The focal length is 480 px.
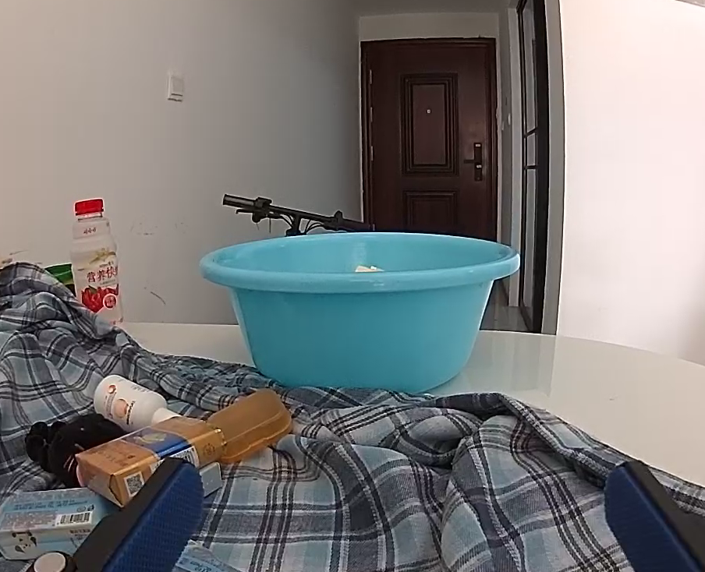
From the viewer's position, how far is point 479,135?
13.033 ft

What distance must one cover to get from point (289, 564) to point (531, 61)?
9.962 feet

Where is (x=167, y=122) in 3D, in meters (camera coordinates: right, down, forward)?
(-0.605, -0.532, 1.411)

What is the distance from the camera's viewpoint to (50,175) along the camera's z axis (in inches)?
37.21

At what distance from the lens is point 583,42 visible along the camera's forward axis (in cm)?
132.1

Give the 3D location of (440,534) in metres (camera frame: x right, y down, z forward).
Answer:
(0.045, 0.131, 0.226)

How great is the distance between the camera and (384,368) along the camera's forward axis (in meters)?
0.38

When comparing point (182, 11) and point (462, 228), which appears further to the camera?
point (462, 228)

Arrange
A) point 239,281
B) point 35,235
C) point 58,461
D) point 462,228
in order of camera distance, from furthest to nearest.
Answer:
1. point 462,228
2. point 35,235
3. point 239,281
4. point 58,461

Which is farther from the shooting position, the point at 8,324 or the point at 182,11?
the point at 182,11

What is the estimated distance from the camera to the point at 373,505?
246 millimetres

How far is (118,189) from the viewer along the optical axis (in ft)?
3.96

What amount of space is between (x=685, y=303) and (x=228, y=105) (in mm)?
1912

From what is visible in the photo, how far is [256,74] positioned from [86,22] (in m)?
1.12

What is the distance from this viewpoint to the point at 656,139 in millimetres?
1332

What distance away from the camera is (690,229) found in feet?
4.48

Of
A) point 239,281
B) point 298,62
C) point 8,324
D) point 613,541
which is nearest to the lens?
point 613,541

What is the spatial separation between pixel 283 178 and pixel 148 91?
3.887 feet

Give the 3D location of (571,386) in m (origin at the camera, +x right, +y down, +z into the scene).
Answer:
(0.205, 0.093, 0.411)

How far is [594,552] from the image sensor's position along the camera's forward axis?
18.6 centimetres

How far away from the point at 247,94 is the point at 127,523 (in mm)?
2126

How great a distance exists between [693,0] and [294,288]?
180.9 cm
